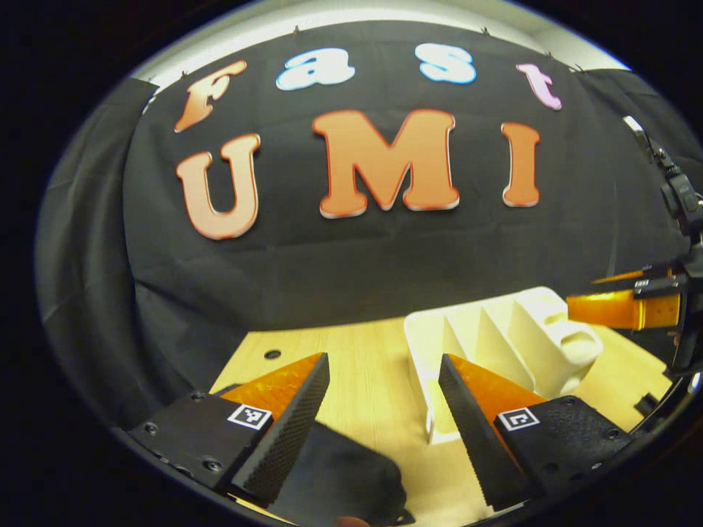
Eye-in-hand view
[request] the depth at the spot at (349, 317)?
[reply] Roughly 73.1 cm.
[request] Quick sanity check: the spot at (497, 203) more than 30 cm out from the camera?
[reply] yes
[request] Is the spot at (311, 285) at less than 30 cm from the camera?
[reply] no
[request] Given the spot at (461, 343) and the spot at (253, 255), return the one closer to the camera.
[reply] It looks like the spot at (461, 343) is nearer.
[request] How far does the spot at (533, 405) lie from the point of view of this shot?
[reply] The spot at (533, 405) sits about 5.5 cm away.
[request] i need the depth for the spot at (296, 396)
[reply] Roughly 9.1 cm from the viewpoint.
